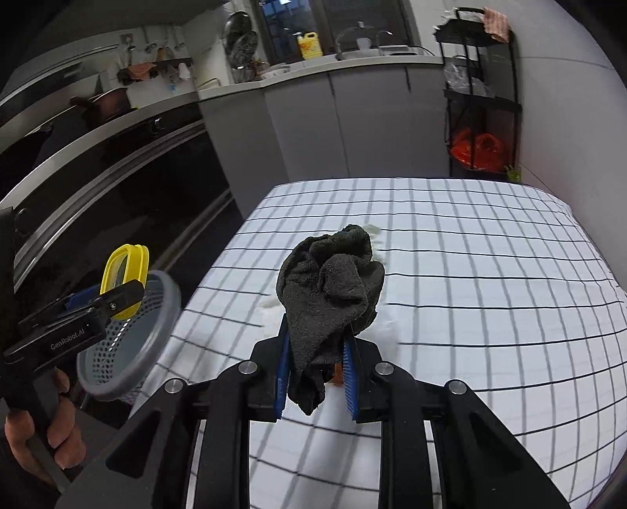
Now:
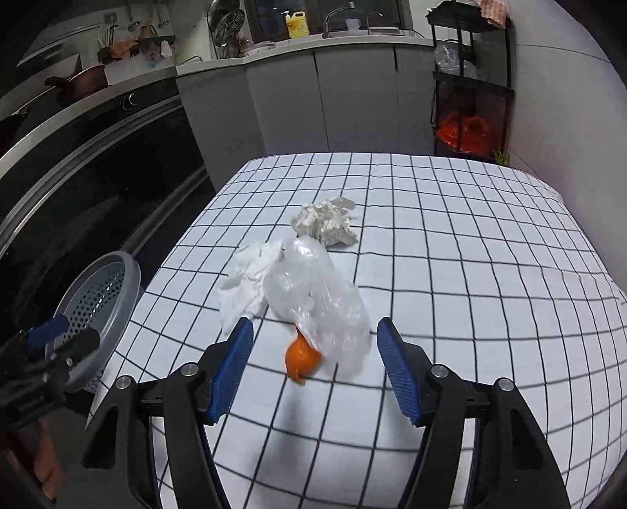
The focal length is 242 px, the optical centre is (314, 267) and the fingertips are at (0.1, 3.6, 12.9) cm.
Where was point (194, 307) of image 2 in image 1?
[238, 324]
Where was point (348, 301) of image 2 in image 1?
[379, 316]
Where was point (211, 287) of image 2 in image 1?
[252, 306]
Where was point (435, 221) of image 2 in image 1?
[452, 243]
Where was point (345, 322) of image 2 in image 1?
[376, 335]
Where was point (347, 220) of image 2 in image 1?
[373, 244]
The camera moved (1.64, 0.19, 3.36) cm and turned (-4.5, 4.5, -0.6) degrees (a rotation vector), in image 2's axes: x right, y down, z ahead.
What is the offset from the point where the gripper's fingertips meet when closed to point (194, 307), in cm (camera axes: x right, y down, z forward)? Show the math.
Match in image 1: (238, 324)
Lens distortion: too large to triangulate
Depth by eye ≈ 24.2 cm
Right of the camera ≈ -13.4 cm
Down from the camera ≈ 4.5 cm
From the fingertips = (right, down, depth) − fingertips = (-13.4, 4.5, 24.2) − (0.1, 3.6, 12.9) = (-13.5, 0.9, 11.3) cm
Between the fingers? no
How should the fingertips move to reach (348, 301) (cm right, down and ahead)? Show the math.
Match in image 1: (379, 316)
Lens distortion: too large to triangulate
Depth by eye ≈ 18.0 cm
Right of the camera = (x − centre x) × depth / focal length = (348 − 314) × 18.0 / 242 = 2.5 cm
Down from the camera = (y − centre y) × depth / focal length = (301 − 267) × 18.0 / 242 = 2.5 cm
From the fingertips = (right, down, depth) − fingertips = (2.5, 2.5, 18.0) − (0.1, 3.6, 12.9) = (2.4, -1.1, 5.1) cm
Between the fingers? no
